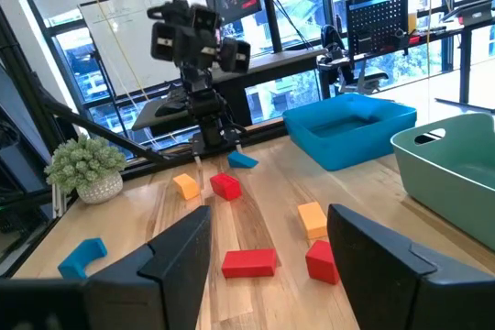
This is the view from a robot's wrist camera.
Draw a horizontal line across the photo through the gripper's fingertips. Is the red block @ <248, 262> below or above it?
Below.

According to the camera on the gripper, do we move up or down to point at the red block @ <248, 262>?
down

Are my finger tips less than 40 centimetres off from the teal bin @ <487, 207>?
Yes.

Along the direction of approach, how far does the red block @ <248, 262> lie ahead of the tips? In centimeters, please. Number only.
18.4

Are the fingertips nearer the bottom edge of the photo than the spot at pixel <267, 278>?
No.

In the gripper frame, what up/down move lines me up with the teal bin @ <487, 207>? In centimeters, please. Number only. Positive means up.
-7.1

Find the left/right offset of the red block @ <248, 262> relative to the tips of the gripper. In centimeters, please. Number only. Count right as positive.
-0.7

